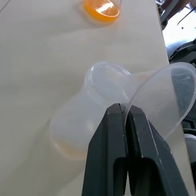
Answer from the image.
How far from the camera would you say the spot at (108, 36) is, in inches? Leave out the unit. 14.1
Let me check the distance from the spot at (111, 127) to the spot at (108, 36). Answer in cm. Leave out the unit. 32.8
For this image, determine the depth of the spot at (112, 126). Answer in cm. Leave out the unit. 6.9
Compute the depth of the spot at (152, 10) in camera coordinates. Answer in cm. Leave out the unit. 48.3
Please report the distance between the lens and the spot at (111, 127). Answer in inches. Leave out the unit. 2.7
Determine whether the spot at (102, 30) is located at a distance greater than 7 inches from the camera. Yes
